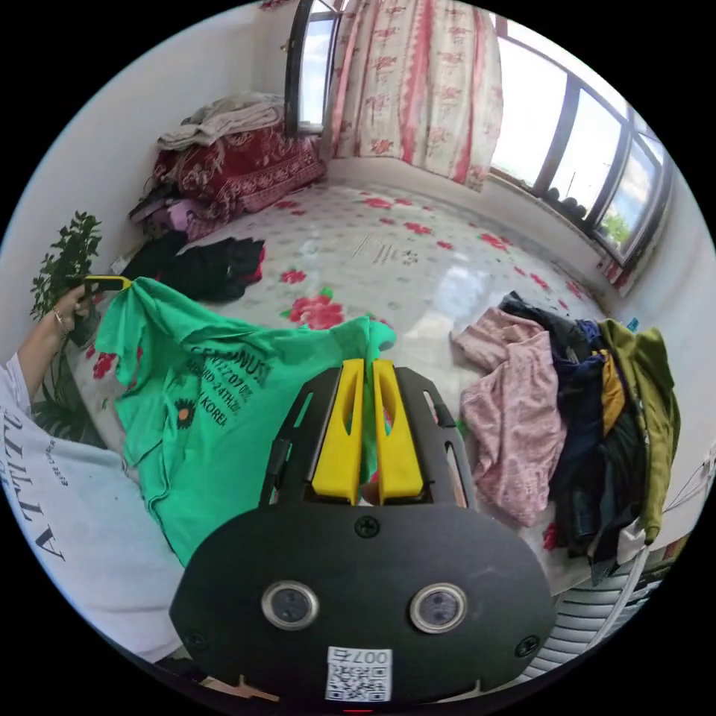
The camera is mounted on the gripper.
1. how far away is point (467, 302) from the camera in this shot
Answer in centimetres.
59.7 centimetres, roughly.
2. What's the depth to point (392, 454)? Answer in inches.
Depth: 2.7 inches.
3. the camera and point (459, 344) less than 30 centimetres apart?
no
